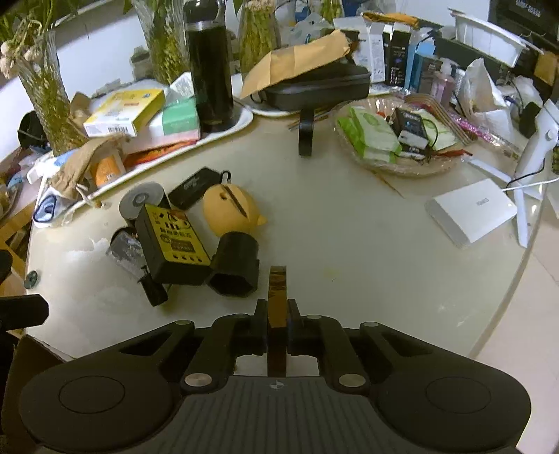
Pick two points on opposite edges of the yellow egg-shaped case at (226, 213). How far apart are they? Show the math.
True span ~ 5.4 cm
Edge pixels: (208, 225), (252, 197)
Apparent span = sqrt((252 - 208)**2 + (225 - 197)**2) = 52 px
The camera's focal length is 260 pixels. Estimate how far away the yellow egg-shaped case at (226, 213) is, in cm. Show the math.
Depth = focal length * true span / apparent span = 260 * 5.4 / 52 = 27.0 cm
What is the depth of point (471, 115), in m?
0.39
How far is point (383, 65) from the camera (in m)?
0.50
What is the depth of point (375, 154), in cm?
32.9
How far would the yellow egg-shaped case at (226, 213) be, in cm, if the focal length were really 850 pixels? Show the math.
Depth = focal length * true span / apparent span = 850 * 5.4 / 52 = 88.3 cm
